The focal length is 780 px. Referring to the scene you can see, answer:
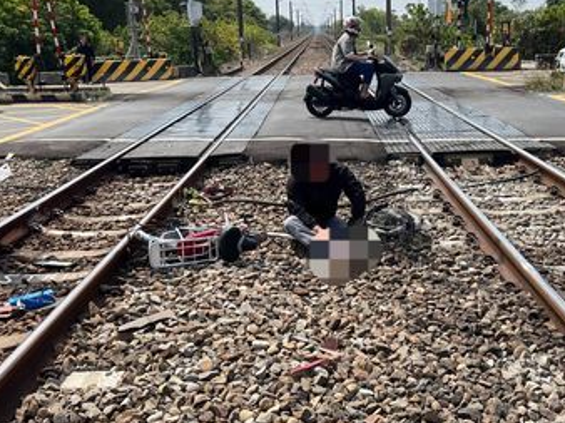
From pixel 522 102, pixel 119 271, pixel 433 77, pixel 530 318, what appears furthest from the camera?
pixel 433 77

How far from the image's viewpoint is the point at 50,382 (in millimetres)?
4134

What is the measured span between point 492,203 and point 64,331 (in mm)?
4476

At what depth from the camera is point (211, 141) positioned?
454 inches

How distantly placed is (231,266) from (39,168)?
546 centimetres

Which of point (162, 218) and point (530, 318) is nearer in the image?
point (530, 318)

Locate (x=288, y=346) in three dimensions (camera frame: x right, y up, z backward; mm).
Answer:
(35, -749, -4335)

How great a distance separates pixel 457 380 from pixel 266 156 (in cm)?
663

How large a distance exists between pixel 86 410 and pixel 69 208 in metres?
4.51

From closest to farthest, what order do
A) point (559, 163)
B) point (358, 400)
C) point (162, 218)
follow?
point (358, 400), point (162, 218), point (559, 163)

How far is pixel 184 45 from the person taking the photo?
40.8m

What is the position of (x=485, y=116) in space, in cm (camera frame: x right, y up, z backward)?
(365, 171, -1371)

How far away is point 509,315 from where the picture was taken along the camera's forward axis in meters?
4.62

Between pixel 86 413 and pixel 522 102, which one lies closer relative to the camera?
pixel 86 413

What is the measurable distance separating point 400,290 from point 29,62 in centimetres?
1904

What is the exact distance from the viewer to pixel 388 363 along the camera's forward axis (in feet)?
13.4

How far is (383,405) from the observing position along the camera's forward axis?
3.64m

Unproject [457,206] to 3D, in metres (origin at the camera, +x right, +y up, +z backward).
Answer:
(1.63, 0.05, -7.18)

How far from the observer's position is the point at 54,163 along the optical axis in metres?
10.7

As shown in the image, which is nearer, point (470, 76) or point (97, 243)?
point (97, 243)

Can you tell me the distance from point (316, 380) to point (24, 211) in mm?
4354

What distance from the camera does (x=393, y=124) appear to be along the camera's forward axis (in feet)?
42.2

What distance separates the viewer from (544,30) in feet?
115
